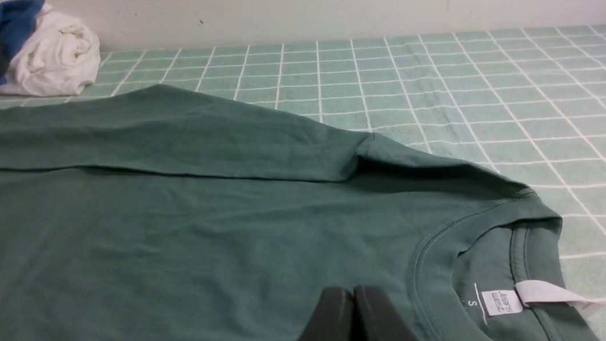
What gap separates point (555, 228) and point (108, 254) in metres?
0.319

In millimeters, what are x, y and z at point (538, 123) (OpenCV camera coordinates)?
(231, -46, 502)

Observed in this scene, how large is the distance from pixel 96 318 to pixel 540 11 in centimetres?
69.6

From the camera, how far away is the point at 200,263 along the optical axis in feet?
1.186

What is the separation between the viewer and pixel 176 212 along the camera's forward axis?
0.415 m

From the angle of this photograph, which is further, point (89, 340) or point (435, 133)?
point (435, 133)

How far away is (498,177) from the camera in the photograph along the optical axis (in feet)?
1.305

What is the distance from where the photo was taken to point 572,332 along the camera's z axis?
0.284m

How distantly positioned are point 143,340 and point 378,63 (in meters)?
0.478

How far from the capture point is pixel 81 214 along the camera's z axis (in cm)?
42.0

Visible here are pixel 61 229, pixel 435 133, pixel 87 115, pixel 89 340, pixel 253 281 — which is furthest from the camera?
pixel 87 115

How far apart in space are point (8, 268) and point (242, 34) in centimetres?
49.3

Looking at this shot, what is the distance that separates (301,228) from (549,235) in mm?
177

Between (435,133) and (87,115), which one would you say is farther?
(87,115)

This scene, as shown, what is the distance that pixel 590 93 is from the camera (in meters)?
0.551

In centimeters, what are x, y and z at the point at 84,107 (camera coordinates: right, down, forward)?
(-24.4, -7.1, 60.7)

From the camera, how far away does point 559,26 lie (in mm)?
745

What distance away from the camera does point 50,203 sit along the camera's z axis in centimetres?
43.7

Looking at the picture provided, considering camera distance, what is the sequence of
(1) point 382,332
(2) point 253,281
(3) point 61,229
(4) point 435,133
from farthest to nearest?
(4) point 435,133 → (3) point 61,229 → (2) point 253,281 → (1) point 382,332

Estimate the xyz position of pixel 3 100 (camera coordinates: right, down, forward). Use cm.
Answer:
(-35.2, -8.2, 64.5)

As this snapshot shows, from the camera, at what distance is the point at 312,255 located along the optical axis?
0.361 m

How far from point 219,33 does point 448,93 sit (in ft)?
1.176

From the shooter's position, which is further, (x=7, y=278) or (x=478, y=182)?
(x=478, y=182)
